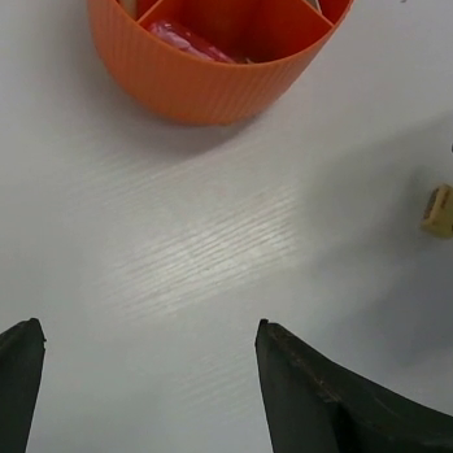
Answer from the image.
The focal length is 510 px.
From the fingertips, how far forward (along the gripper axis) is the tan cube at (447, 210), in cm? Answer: 17.4 cm.
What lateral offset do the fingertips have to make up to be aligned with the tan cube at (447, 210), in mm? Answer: Something like 200 mm to the right.
